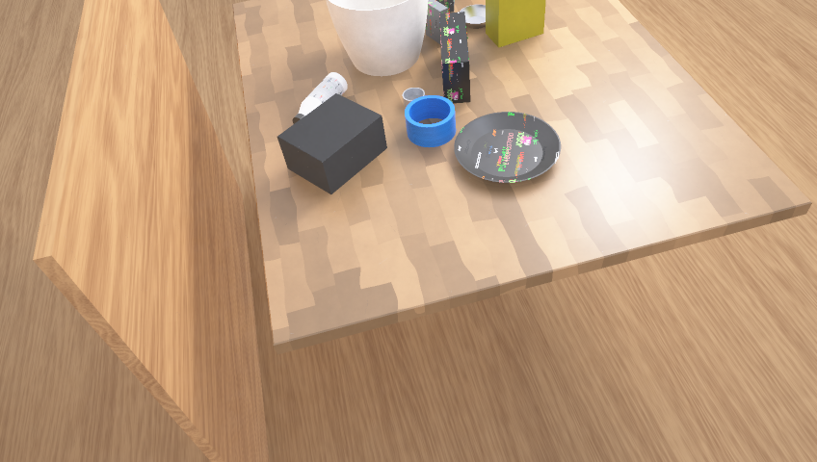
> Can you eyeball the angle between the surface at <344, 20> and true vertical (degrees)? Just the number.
5
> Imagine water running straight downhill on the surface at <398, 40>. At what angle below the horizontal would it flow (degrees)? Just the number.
80
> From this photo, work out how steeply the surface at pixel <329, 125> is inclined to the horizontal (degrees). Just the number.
0
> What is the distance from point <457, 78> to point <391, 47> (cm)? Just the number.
15.6
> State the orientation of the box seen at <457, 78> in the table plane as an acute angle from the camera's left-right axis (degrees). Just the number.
89
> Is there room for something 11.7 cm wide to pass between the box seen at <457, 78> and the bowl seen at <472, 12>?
No
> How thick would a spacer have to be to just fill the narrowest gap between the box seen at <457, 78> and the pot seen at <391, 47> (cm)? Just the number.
2.5
